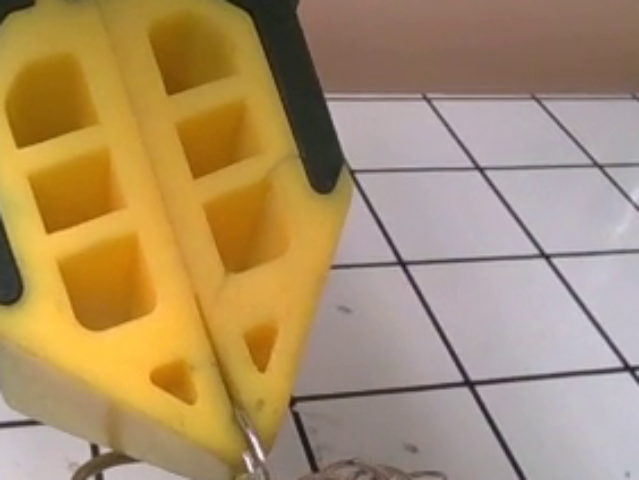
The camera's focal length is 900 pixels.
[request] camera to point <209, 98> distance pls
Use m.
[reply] 0.114 metres
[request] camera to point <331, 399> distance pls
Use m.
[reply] 0.457 metres
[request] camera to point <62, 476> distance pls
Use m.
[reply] 0.385 metres
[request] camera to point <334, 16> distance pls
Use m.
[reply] 0.752 metres
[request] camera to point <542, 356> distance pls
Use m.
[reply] 0.514 metres
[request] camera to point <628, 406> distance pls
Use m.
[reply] 0.495 metres
